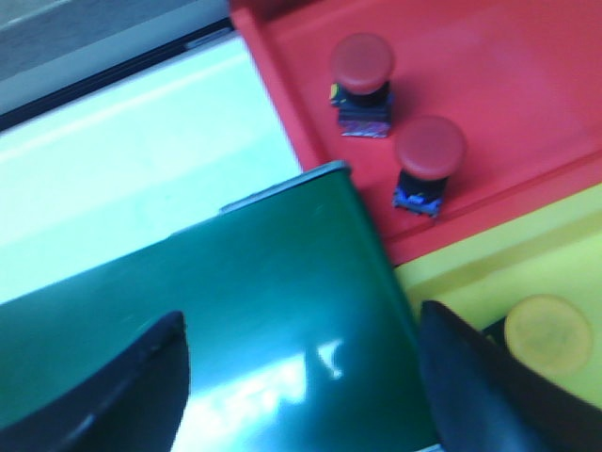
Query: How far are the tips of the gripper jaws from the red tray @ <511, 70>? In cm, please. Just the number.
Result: 30.4
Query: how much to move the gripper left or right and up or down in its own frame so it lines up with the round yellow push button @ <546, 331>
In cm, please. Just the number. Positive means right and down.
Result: (11.2, 5.7)
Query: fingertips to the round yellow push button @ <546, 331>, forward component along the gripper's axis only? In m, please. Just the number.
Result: 0.088
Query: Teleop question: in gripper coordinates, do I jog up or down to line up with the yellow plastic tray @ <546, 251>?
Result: down
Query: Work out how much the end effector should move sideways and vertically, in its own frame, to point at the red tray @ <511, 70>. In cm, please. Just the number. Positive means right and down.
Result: (15.0, -5.0)
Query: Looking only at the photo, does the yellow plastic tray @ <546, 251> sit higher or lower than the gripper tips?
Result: Higher
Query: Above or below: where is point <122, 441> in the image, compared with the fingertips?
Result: Below
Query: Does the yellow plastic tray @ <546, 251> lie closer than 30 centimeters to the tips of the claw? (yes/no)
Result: Yes
